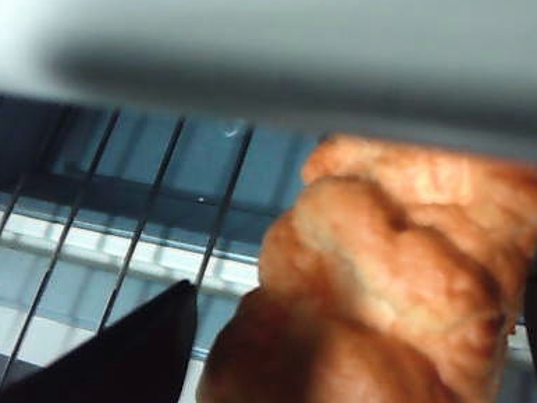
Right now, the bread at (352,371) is 0.033 m from the gripper tips.
